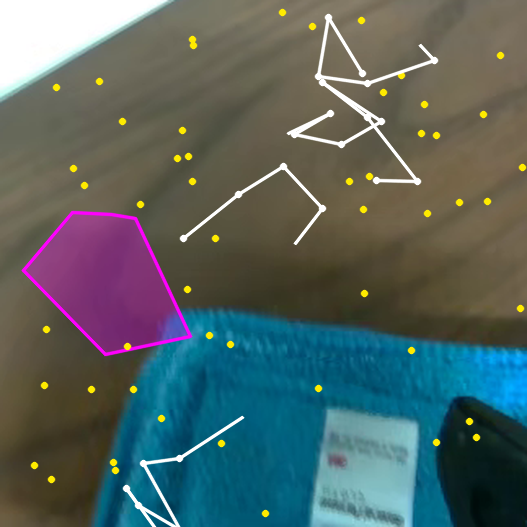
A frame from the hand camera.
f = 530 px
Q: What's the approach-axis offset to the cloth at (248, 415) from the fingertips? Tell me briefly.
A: The cloth at (248, 415) is 1.3 in ahead.
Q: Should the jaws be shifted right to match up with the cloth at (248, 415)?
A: yes
